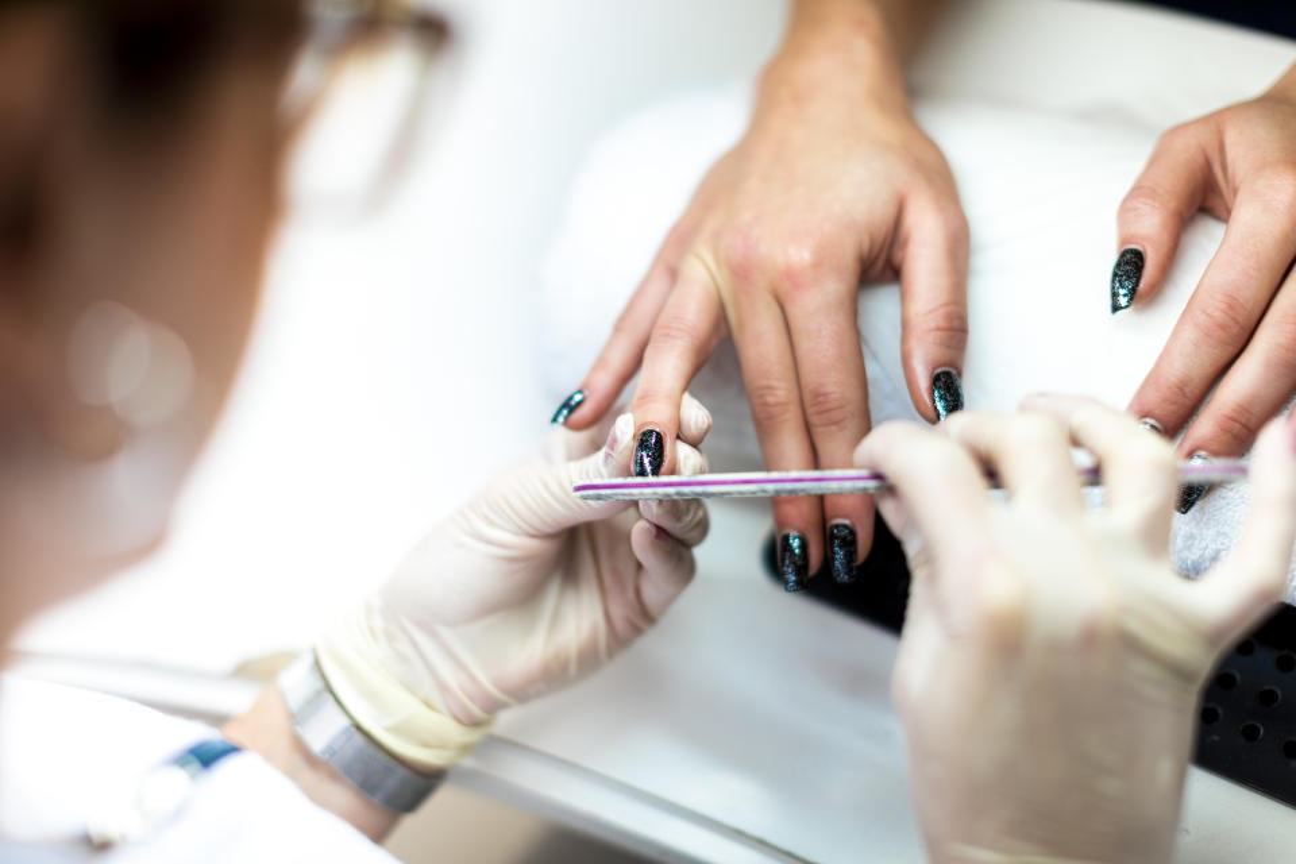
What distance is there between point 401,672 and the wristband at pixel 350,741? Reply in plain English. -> roughly 2.6 centimetres
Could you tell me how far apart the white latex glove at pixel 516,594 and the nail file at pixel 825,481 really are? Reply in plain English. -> The distance is about 13.8 centimetres.
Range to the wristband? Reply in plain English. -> It's 40.2 centimetres away.
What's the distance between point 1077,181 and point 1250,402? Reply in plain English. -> I'd say 8.9 centimetres.
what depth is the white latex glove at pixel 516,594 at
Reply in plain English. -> Close to 41.3 centimetres.
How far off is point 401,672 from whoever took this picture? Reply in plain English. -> The camera is 41.4 centimetres from point 401,672.
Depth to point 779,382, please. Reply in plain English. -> Point 779,382 sits about 39.9 centimetres away.
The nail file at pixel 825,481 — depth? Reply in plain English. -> Depth: 30.9 centimetres.
